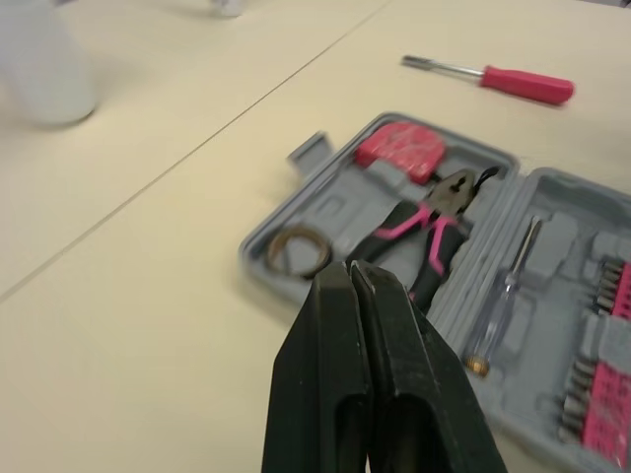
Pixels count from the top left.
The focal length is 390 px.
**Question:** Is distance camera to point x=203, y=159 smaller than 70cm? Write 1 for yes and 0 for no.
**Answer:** 1

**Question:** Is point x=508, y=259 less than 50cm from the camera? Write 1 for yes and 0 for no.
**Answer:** 1

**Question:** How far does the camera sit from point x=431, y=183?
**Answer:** roughly 29.5cm

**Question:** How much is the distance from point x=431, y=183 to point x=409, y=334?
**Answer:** roughly 24.7cm

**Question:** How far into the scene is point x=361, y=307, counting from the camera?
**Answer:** roughly 7.5cm

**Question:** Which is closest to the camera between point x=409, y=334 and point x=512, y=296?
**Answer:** point x=409, y=334

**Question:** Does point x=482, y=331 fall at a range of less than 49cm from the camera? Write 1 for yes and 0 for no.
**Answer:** 1

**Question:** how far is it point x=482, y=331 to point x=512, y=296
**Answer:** roughly 3.3cm

